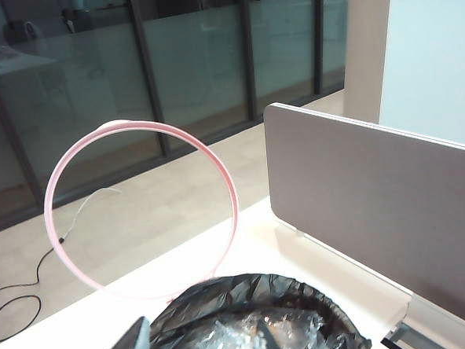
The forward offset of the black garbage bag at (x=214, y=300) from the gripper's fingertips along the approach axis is 0.218 meters.
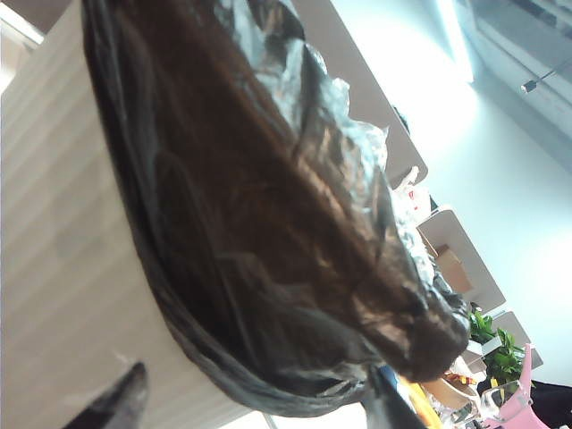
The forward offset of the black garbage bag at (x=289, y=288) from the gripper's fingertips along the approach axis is 0.020 meters.
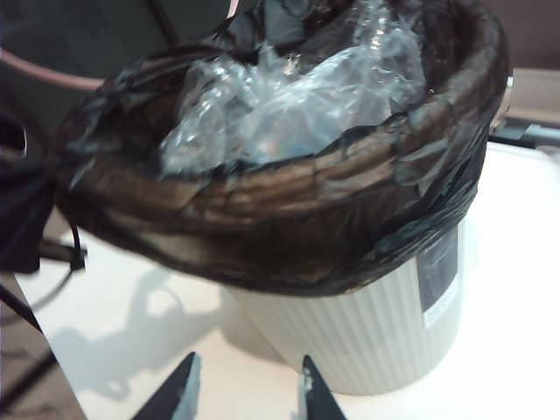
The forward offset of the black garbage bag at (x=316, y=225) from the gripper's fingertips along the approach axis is 0.082 meters.
